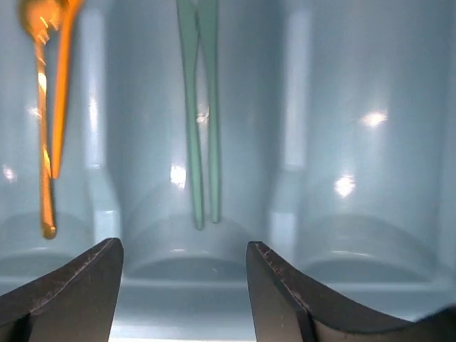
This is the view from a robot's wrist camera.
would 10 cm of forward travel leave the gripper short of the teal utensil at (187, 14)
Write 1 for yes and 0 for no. 1
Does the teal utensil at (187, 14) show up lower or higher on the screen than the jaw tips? higher
